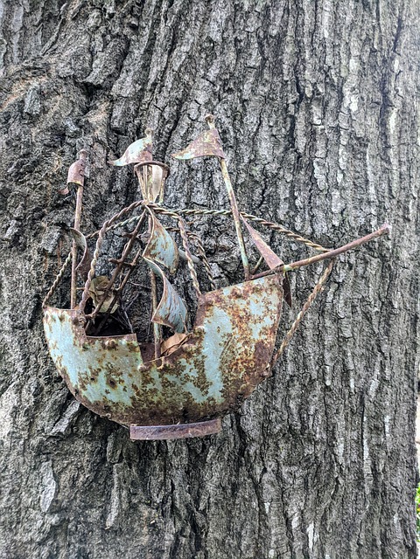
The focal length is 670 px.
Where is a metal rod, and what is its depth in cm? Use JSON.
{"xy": [232, 203], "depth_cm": 61.2}
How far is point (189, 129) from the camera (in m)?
0.824
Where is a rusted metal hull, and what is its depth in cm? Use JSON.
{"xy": [180, 372], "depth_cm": 56.3}
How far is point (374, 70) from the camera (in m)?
0.846
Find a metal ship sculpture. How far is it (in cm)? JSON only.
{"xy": [177, 346], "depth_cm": 59.4}
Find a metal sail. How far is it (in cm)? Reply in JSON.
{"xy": [171, 261], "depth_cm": 60.2}
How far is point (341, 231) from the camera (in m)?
0.801
